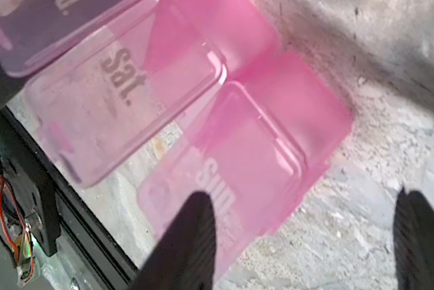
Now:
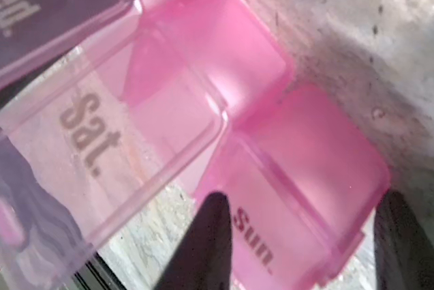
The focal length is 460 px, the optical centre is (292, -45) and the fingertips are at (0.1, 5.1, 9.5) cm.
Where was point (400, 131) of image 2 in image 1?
[379, 93]
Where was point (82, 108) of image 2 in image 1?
[118, 58]
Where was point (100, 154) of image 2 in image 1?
[131, 90]
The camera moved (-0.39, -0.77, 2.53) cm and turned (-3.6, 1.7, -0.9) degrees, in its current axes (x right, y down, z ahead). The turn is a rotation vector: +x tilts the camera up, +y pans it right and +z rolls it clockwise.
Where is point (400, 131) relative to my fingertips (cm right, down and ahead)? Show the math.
Same point in image 1: (379, 93)
Lens distortion: small
Without the rotation = (379, 93) rotated by (3.6, -1.7, 0.9) degrees = (362, 63)
Disparity in y = 63 − 131 = -68 px
Pixels from centre = 63 − (-45) = 108 px
Depth = (focal length × move down − pixels from centre × move ahead) ÷ disparity = (460 × (-0.77) − 108 × 2.53) ÷ (-68) = (-354.2 − 273.24) ÷ (-68) = -627.44 ÷ (-68) = 9.2 cm
Right of the camera ≈ 2.2 cm
Down from the camera ≈ 3.3 cm
From the fingertips = (right, down, depth) − fingertips = (2.2, 3.3, 9.2) − (0.1, 5.1, 9.5) = (2.1, -1.8, -0.3) cm
Between the fingers? maybe
